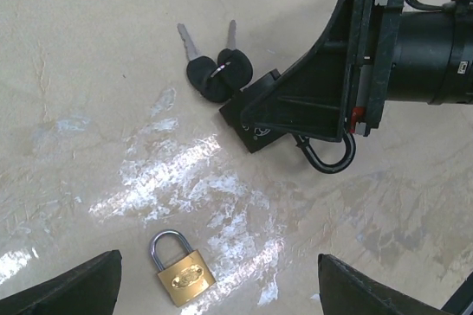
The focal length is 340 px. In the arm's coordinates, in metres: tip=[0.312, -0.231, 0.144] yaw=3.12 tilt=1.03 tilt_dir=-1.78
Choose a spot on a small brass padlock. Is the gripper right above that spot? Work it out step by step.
Small brass padlock: pixel (185, 279)
Where the gripper would land: (177, 259)
Offset right in the picture ≈ 0.007 m
Offset up in the picture ≈ -0.015 m
Picture right, in the arm's axes = (cos(yaw), sin(yaw)) = (cos(3.12), sin(3.12)) = (-1.000, 0.022)
Picture up, in the arm's axes = (-sin(yaw), cos(yaw)) = (-0.022, -1.000)
Move = offset right × picture right + offset up × picture up = 0.007 × (-1.000, 0.022) + (-0.015) × (-0.022, -1.000) = (-0.007, 0.015) m
Target = tip + move = (0.312, -0.231) + (-0.007, 0.015) = (0.305, -0.216) m
Length of the move = √((-0.007)² + 0.015²) = 0.017 m
Lined up (within 0.02 m)? 0.017 < 0.02, so yes
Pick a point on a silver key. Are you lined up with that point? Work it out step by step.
Silver key: pixel (191, 50)
Where the gripper would land: (177, 259)
Offset right in the picture ≈ 0.008 m
Offset up in the picture ≈ 0.181 m
Picture right, in the arm's axes = (cos(yaw), sin(yaw)) = (cos(3.12), sin(3.12)) = (-1.000, 0.022)
Picture up, in the arm's axes = (-sin(yaw), cos(yaw)) = (-0.022, -1.000)
Move = offset right × picture right + offset up × picture up = 0.008 × (-1.000, 0.022) + 0.181 × (-0.022, -1.000) = (-0.012, -0.181) m
Target = tip + move = (0.312, -0.231) + (-0.012, -0.181) = (0.300, -0.412) m
Length of the move = √((-0.012)² + (-0.181)²) = 0.181 m
Lined up (within 0.02 m)? 0.181 ≥ 0.02, so no
